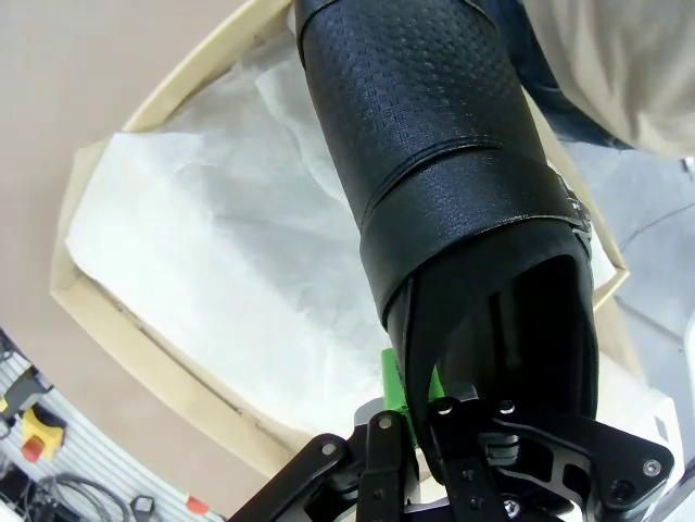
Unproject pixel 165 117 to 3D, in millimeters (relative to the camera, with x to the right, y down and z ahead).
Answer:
(-131, -112, 234)

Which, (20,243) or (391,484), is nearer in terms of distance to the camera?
(391,484)

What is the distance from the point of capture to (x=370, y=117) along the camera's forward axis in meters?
0.12

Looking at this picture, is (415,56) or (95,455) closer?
(415,56)

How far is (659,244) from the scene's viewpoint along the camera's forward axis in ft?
3.37

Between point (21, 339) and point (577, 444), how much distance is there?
54.4 cm

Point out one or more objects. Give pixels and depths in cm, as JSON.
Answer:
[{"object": "box", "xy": [98, 317], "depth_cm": 32.8}, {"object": "shoe", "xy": [436, 141], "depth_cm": 11.0}]

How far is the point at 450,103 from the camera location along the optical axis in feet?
0.37

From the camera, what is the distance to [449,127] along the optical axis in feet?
0.36

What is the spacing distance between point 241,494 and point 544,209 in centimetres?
52.3

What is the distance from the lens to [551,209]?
3.97 inches

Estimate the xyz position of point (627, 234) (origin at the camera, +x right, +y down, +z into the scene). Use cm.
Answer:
(83.8, -14.2, 101.0)

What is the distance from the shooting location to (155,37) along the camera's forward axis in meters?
0.28

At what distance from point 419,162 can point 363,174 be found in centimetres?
2.1

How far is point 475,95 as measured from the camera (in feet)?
0.37

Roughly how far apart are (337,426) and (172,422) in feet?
0.74

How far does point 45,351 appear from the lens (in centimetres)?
36.7

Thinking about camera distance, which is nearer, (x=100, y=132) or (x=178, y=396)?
(x=100, y=132)
